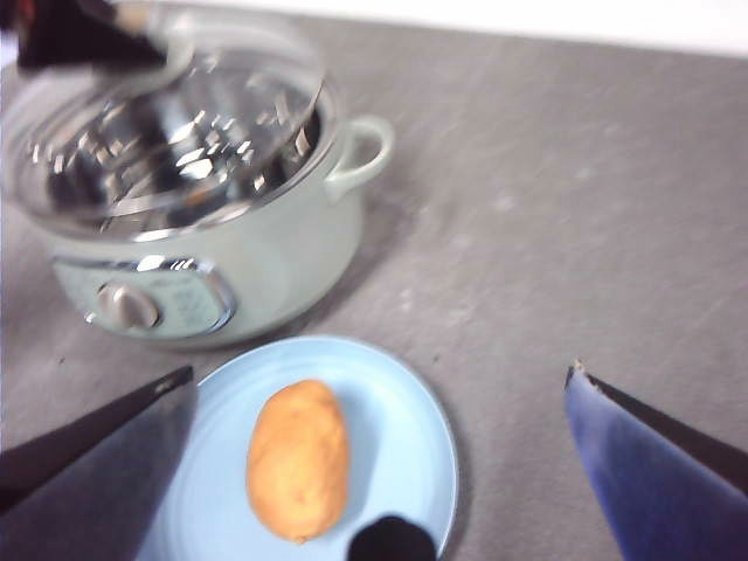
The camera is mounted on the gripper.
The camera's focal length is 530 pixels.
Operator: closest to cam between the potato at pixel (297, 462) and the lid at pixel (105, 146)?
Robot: potato
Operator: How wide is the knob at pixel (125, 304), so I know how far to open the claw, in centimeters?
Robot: 3.9
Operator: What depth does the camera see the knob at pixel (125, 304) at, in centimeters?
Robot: 34.1
